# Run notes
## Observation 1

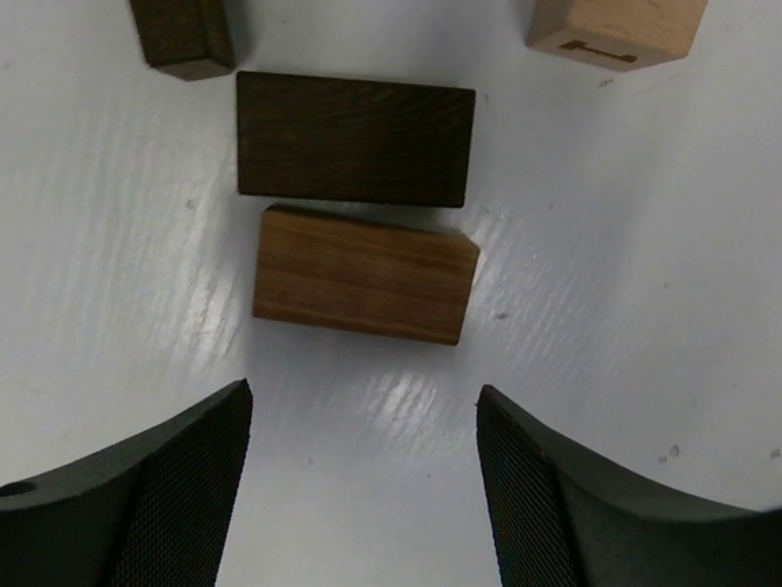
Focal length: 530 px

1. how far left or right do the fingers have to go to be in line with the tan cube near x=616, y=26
In the left-right direction, the tan cube near x=616, y=26 is displaced from the claw by 5.6 cm right.
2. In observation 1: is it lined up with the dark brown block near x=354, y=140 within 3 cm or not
No.
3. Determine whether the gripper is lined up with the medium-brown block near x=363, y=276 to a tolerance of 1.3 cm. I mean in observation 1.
No.
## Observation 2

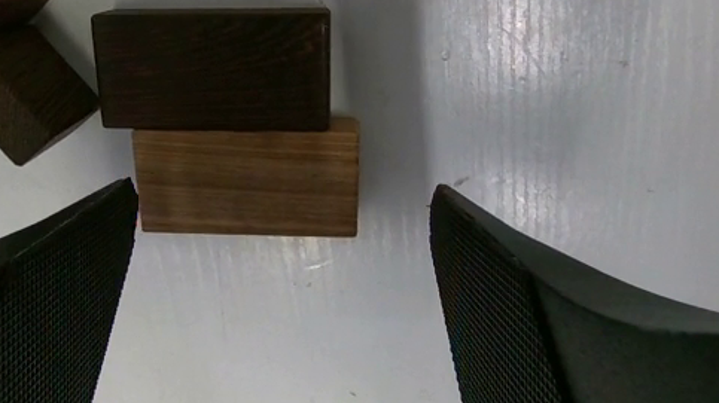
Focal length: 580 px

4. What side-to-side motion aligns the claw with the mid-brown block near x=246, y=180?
Compared with the fingertips, the mid-brown block near x=246, y=180 sits off to the side by 0.9 cm left.
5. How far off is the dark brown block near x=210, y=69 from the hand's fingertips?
The gap between the jaw tips and the dark brown block near x=210, y=69 is about 3.7 cm.
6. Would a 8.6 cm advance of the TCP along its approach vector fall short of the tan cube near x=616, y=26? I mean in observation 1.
No.
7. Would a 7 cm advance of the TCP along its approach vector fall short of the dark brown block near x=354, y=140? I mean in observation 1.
No.
